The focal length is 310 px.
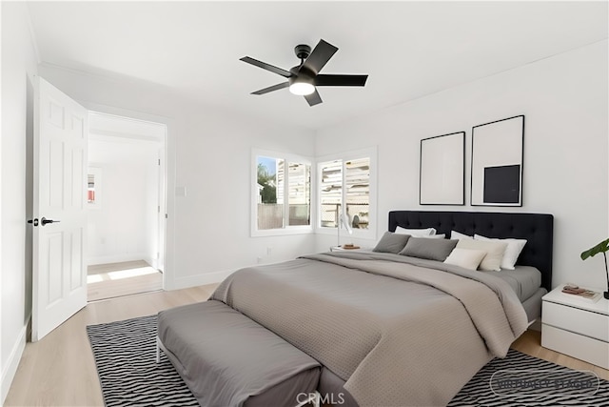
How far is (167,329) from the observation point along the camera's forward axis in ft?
6.69

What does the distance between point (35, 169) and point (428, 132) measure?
4.11 meters

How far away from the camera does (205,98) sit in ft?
13.5

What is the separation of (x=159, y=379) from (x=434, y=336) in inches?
69.1

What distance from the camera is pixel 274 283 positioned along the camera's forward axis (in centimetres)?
226

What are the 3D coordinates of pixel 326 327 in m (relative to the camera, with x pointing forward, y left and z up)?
(1.68, -0.12, -0.67)

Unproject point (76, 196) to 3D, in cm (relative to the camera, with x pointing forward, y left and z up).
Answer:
(316, 234, 7)

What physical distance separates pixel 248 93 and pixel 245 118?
2.87 feet

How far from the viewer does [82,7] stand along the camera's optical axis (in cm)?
226

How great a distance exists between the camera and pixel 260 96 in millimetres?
4023

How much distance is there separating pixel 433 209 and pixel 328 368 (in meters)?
2.90

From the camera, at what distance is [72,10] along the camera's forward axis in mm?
2305

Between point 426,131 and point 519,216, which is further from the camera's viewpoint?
point 426,131

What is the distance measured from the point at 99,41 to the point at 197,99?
1477 millimetres

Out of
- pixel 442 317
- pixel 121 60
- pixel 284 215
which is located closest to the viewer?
pixel 442 317

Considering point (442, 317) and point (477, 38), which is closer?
point (442, 317)

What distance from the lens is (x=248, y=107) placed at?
441 cm

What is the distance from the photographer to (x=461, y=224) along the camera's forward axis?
3.50m

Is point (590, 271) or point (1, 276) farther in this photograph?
point (590, 271)

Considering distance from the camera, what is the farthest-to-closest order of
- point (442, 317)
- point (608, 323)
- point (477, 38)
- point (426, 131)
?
point (426, 131) → point (477, 38) → point (608, 323) → point (442, 317)

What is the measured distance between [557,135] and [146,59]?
3991 mm

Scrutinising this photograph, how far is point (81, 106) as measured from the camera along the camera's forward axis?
323cm

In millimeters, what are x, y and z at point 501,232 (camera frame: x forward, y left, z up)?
(3143, -2012, -291)
